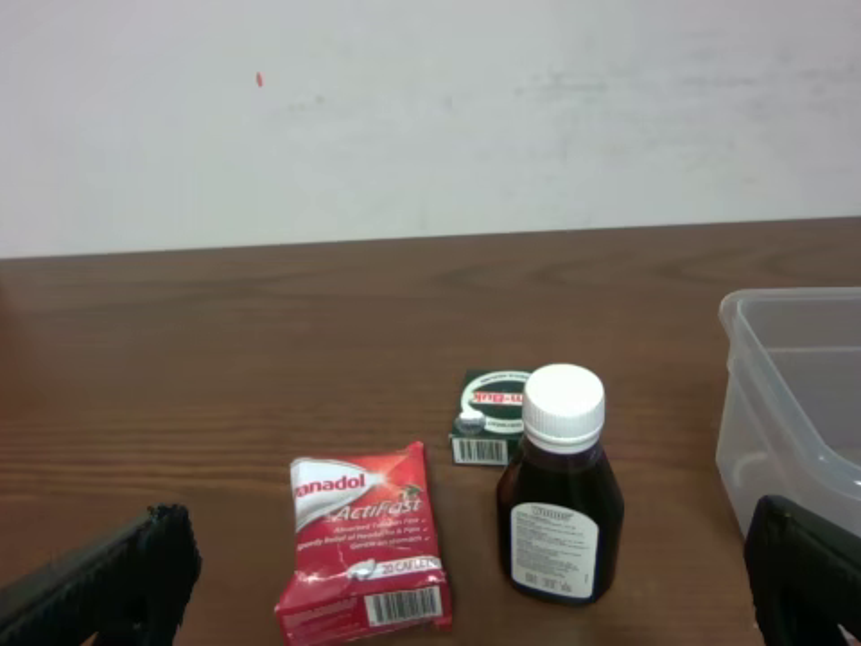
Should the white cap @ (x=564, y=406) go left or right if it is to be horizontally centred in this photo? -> Left
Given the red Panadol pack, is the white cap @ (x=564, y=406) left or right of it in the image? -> Right
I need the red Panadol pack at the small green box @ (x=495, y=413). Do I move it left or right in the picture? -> Right
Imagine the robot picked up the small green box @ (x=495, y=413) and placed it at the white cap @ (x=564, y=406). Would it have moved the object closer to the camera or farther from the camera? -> Closer
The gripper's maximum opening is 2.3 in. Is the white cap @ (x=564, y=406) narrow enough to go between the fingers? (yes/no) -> Yes
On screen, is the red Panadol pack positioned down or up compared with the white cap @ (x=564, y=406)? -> Down
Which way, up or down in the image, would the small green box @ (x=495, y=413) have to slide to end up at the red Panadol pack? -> Down
